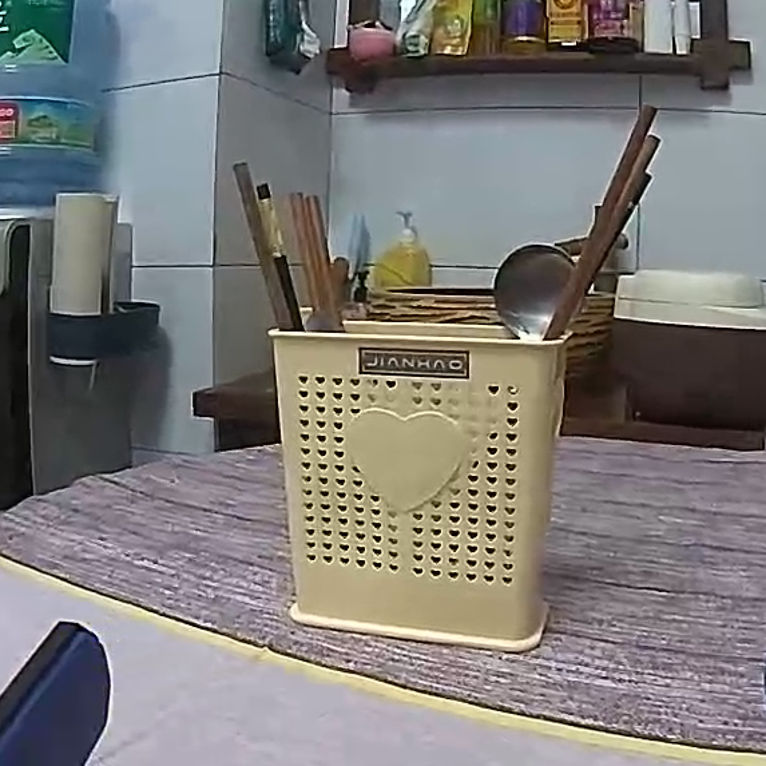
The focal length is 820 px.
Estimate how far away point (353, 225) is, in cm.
154.0
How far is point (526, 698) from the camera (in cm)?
34.7
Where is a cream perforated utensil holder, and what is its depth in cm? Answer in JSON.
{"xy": [416, 431], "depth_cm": 38.4}
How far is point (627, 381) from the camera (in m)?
1.009
